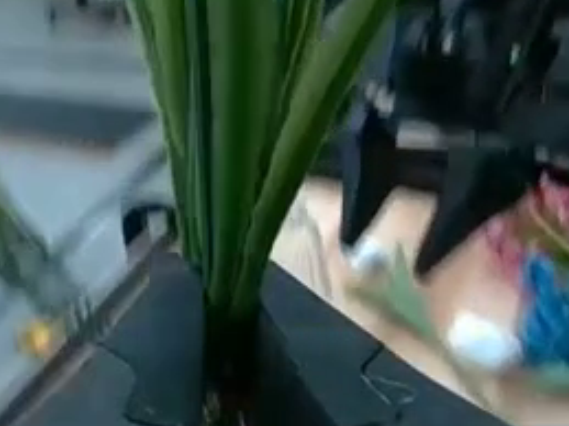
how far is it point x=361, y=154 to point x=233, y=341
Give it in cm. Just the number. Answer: 36.3
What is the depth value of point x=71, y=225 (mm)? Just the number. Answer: 2430
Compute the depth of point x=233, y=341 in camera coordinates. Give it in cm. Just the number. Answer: 9.1
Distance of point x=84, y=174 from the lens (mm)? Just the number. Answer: 2740
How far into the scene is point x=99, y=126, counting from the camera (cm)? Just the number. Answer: 311.1
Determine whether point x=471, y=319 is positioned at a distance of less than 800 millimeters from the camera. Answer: Yes.
